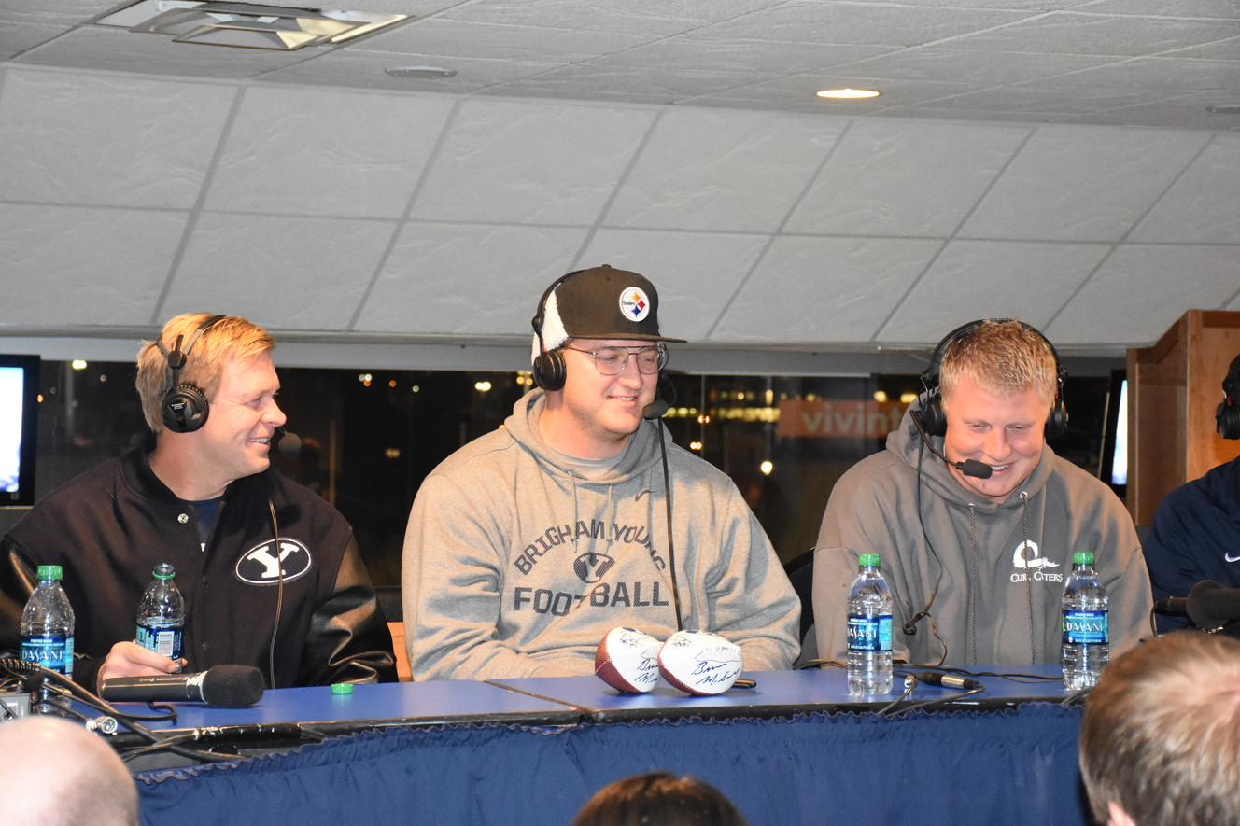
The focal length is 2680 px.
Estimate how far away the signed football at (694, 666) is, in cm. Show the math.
Edge pixels: (658, 662), (743, 662)
Actual span across the view ≈ 12.3 cm
Apparent span = 743 − 658 = 85 px
Depth = focal length × actual span / apparent span = 2680 × 12.3 / 85 = 387.8 cm
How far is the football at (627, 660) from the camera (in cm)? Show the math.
Edge pixels: (594, 660), (657, 660)
Actual span across the view ≈ 9.2 cm
Apparent span = 657 − 594 = 63 px
Depth = focal length × actual span / apparent span = 2680 × 9.2 / 63 = 391.4 cm
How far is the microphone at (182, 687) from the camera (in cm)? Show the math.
Edge pixels: (102, 686), (264, 686)
Actual span across the view ≈ 22.3 cm
Apparent span = 264 − 102 = 162 px
Depth = focal length × actual span / apparent span = 2680 × 22.3 / 162 = 368.9 cm
